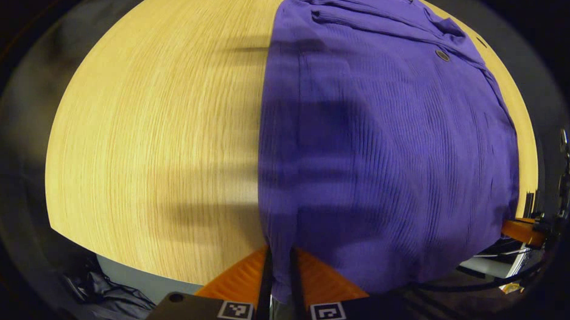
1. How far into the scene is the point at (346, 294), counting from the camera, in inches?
2.7
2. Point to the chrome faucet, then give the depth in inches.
No chrome faucet in view.
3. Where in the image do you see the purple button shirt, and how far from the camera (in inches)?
(379, 126), 6.3 inches
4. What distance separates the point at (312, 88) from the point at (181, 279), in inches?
9.6
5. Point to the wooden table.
(154, 132)
